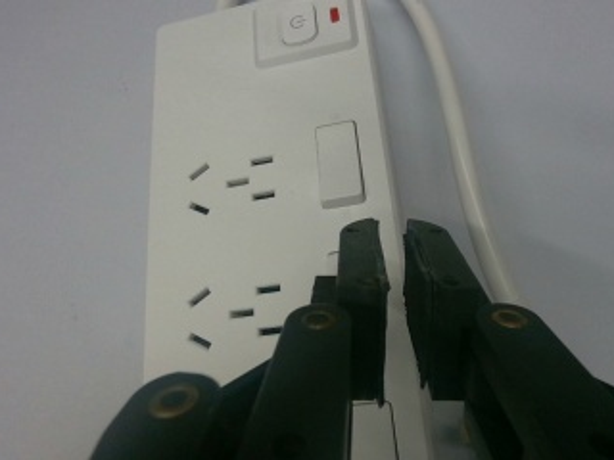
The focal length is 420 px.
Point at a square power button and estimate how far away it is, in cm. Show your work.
Pixel: (306, 29)
Opposite edges: (256, 34), (356, 30)
Span in pixels = sqrt((356 - 256)^2 + (34 - 30)^2) = 100 px
Physical span ≈ 3.9 cm
Distance from the camera = focal length * physical span / span in pixels = 420 * 3.9 / 100 = 16.4 cm
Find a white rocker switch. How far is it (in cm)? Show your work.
Pixel: (336, 137)
Opposite edges: (320, 167), (360, 162)
Span in pixels = sqrt((360 - 320)^2 + (167 - 162)^2) = 40 px
Physical span ≈ 1.3 cm
Distance from the camera = focal length * physical span / span in pixels = 420 * 1.3 / 40 = 13.7 cm
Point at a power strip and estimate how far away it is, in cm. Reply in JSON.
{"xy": [271, 167], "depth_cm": 14.1}
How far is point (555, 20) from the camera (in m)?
0.162
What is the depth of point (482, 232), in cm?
12.3
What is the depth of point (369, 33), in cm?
15.4
